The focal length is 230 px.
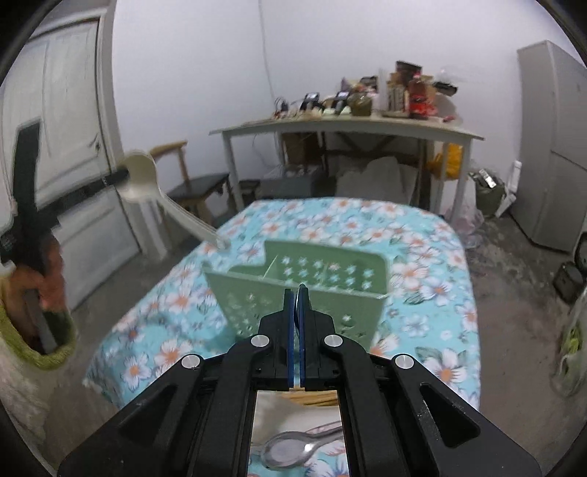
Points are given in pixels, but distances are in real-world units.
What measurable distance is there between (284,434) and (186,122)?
5.741 ft

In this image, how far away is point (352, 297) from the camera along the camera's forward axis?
0.173 meters

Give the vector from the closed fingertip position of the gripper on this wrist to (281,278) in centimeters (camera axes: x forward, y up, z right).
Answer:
(13.9, -0.8, -2.4)

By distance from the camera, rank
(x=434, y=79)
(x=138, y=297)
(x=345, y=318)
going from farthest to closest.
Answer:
1. (x=434, y=79)
2. (x=138, y=297)
3. (x=345, y=318)

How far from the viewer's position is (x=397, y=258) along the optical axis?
15.54 inches

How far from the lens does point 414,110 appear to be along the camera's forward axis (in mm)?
932

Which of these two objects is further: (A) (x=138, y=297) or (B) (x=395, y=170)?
(B) (x=395, y=170)

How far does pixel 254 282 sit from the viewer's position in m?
0.196

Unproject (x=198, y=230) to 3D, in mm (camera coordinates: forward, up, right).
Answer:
(211, 10, -103)

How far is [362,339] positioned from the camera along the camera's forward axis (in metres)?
0.208

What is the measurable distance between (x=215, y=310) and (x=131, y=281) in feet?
4.236

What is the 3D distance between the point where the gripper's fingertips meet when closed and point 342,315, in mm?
76

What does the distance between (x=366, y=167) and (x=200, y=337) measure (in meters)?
1.327

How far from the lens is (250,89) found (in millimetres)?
1779

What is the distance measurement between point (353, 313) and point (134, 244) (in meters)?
1.794

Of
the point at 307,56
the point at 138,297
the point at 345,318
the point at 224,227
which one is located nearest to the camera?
the point at 345,318

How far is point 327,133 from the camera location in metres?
1.851

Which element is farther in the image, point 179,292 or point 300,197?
point 300,197

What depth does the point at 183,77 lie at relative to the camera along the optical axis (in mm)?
1146

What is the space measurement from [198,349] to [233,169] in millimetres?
1054

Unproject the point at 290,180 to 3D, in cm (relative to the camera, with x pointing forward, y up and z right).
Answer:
(118.5, 32.6, -5.5)

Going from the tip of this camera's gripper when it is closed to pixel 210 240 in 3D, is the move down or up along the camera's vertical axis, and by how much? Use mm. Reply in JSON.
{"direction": "up", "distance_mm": 38}

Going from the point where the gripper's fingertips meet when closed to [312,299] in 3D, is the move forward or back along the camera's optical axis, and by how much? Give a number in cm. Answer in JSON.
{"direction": "forward", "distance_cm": 5.8}

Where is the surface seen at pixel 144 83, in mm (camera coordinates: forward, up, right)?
(904, 999, -987)

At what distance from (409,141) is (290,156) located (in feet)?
3.108

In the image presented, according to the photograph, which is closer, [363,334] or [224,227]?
[363,334]

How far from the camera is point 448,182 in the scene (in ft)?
4.201
